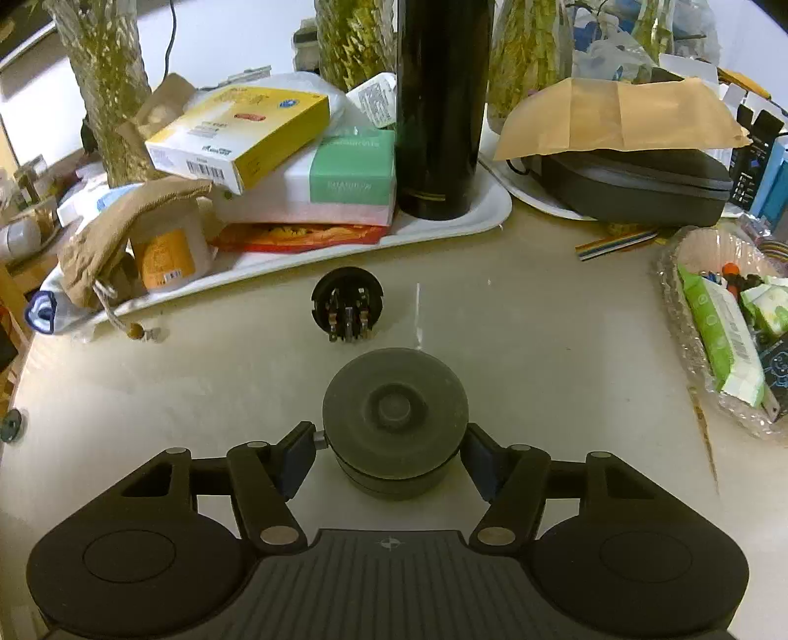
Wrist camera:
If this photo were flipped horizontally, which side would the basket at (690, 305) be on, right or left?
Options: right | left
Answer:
left
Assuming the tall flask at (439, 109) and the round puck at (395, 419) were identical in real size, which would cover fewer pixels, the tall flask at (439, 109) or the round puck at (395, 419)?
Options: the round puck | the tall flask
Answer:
the tall flask
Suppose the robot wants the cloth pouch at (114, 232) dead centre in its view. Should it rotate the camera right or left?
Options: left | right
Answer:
left
